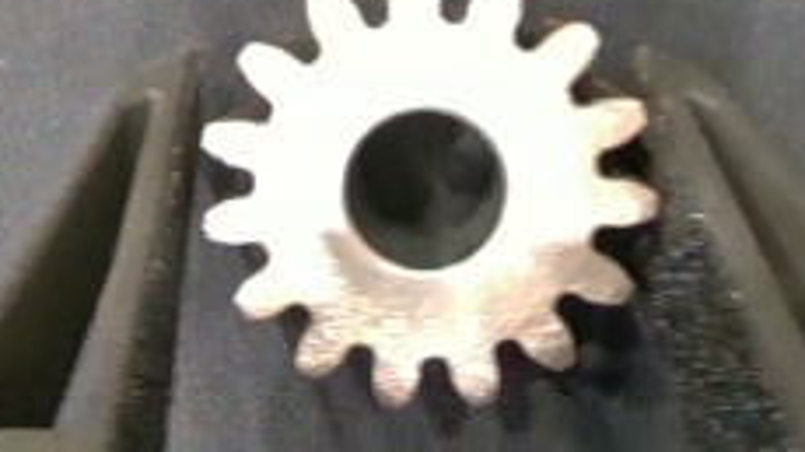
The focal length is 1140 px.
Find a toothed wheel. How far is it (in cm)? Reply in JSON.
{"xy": [432, 197], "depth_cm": 12.7}
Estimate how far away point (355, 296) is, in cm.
11.3
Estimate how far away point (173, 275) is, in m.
0.096
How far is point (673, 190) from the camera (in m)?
0.104
